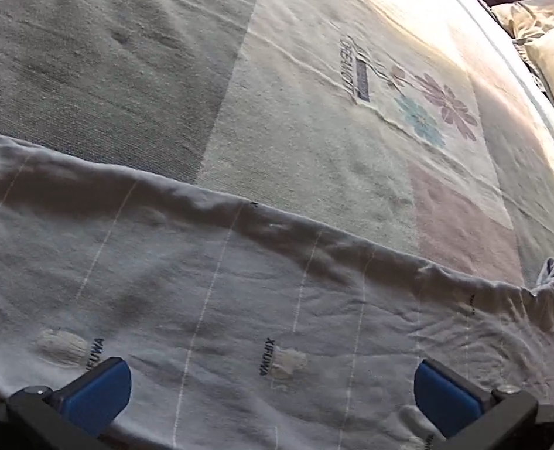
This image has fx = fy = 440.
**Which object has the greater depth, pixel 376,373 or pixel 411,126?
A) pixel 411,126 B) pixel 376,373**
A

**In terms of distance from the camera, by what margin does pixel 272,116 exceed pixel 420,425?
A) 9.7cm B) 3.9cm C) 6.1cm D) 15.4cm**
C

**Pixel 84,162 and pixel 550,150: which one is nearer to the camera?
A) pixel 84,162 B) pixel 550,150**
A

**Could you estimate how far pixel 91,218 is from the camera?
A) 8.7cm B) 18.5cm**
B

